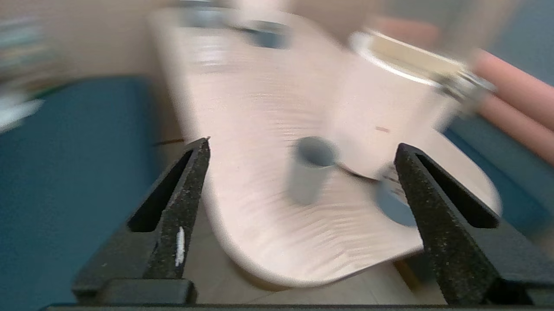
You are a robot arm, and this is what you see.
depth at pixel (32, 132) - 38 in
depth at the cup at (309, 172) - 18 in
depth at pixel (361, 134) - 21 in
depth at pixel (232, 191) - 21 in
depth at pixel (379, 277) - 50 in
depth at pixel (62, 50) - 43 in
